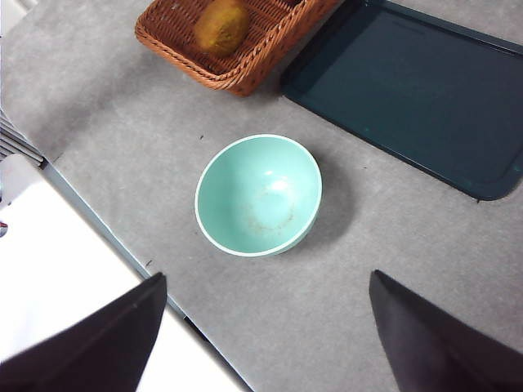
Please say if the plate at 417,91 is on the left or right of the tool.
right
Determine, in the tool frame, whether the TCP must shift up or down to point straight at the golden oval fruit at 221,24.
up
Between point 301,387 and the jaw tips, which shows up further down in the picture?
point 301,387
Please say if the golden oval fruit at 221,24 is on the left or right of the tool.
left
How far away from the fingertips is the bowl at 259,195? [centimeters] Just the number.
26.6
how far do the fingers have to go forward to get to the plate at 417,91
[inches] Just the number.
11.5
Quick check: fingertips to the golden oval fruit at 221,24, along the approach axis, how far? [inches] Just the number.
15.0
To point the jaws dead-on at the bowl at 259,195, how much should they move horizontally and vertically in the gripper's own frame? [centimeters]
left 0.9, down 6.9
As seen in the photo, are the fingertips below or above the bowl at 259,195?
below
